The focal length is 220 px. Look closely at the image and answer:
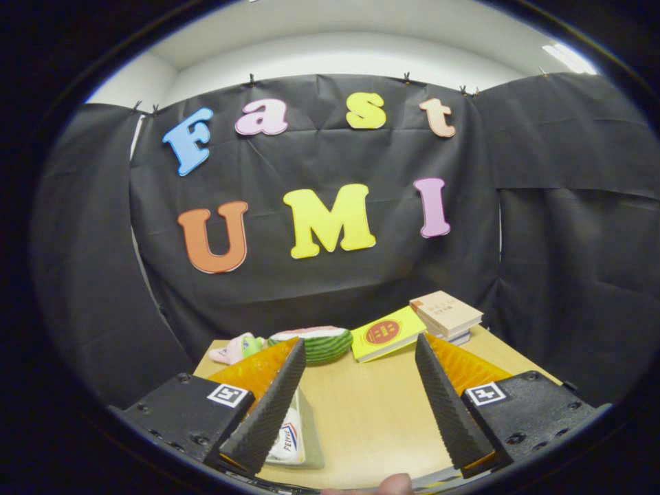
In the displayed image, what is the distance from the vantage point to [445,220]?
91.5cm

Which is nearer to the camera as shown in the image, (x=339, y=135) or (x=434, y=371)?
(x=434, y=371)

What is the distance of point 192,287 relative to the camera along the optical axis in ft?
2.758

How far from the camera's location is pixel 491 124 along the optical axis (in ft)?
2.546

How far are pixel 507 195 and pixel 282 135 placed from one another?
3.770 feet

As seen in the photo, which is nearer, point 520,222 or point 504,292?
point 520,222

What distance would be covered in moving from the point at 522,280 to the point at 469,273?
32.0cm

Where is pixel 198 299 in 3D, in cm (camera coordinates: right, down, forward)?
(-60.8, 26.2, 85.0)

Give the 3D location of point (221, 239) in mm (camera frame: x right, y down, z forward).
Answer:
(-449, -38, 836)

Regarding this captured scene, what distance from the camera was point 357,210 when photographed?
2.879 feet

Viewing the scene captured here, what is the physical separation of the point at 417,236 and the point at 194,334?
1.207 m

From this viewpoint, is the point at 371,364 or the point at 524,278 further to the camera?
the point at 524,278

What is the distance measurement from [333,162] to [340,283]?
0.571 m

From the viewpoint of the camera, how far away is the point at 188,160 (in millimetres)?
769

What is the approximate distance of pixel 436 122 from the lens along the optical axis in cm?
84.2

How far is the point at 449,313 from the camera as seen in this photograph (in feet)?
2.151

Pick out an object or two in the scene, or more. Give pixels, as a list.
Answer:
- clear storage box (300, 436)

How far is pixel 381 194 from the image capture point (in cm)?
87.8
